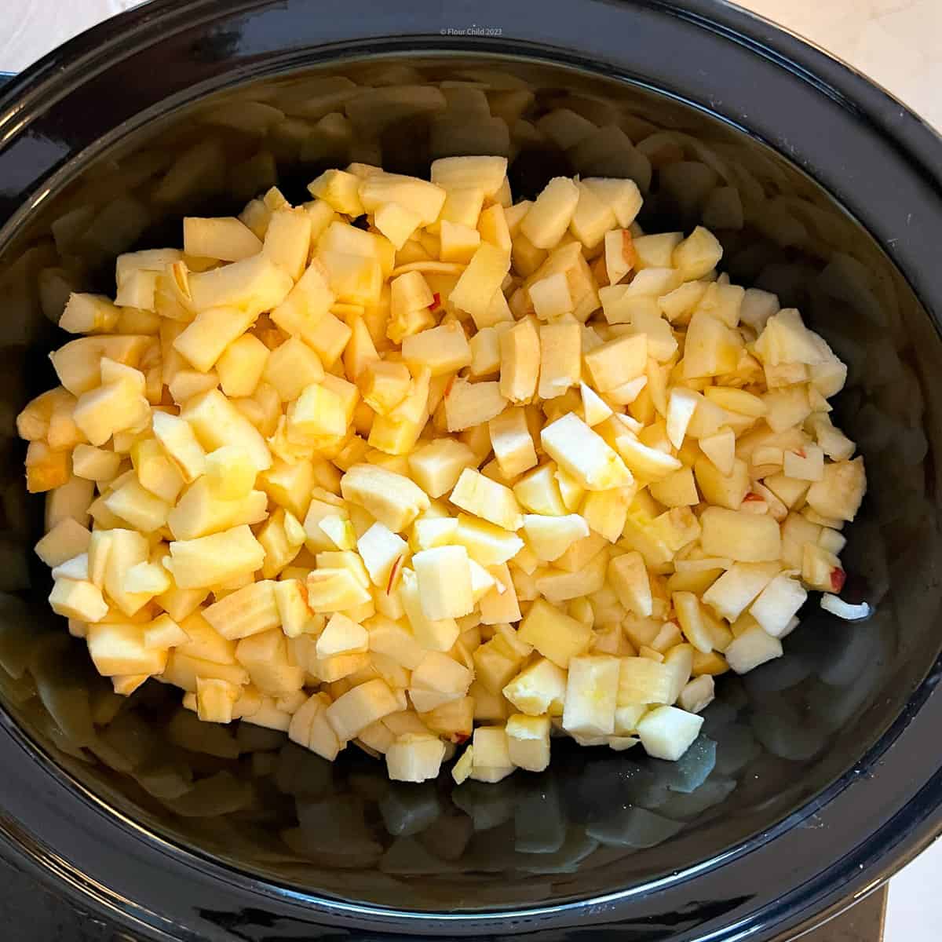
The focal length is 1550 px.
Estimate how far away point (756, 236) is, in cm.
45.8
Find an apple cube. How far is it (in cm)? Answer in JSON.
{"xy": [91, 356], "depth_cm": 44.8}
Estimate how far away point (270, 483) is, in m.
0.45
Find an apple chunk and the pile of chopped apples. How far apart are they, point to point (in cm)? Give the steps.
Apple chunk: at (739, 535), depth ≈ 46.0 cm
Pile of chopped apples: at (442, 468), depth ≈ 44.8 cm
Offset in the image plane ≈ 9.0 cm
Depth offset = 46.0 - 44.8 = 1.2 cm
Straight-line distance = √(offset in the image plane² + depth offset²) = √(9.0² + 1.2²) = 9.1 cm
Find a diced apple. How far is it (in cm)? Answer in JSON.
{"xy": [215, 557], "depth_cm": 43.4}
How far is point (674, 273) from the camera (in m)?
0.47
